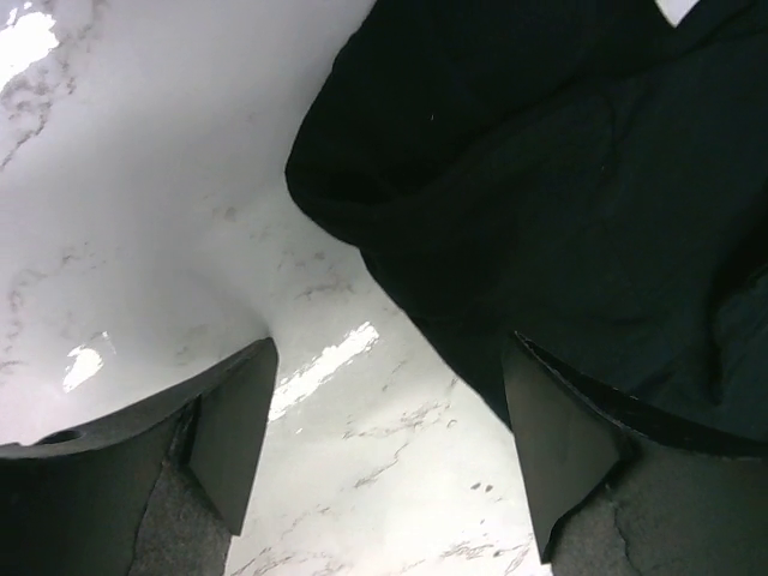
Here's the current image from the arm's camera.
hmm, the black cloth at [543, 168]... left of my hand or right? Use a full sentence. To grasp the black cloth at [543, 168], the jaws have to slide right.
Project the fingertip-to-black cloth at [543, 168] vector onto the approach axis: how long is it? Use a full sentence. The approach depth from the fingertips to the black cloth at [543, 168] is about 52 millimetres.
